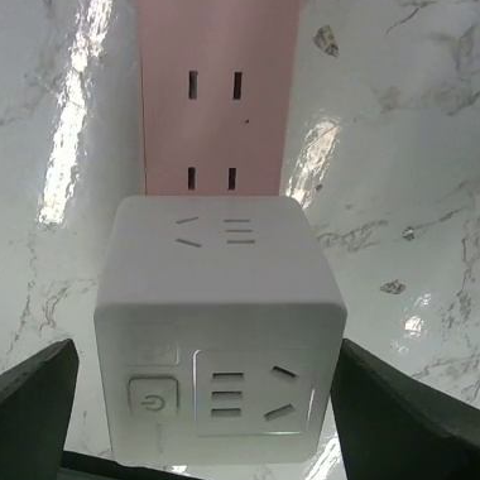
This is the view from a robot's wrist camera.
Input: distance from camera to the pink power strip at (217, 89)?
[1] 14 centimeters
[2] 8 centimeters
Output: [1] 14 centimeters
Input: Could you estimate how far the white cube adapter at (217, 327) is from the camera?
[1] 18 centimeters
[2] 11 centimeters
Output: [2] 11 centimeters
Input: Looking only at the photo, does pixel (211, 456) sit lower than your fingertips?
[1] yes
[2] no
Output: [1] yes
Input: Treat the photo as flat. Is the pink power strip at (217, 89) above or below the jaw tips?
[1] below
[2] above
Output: [2] above
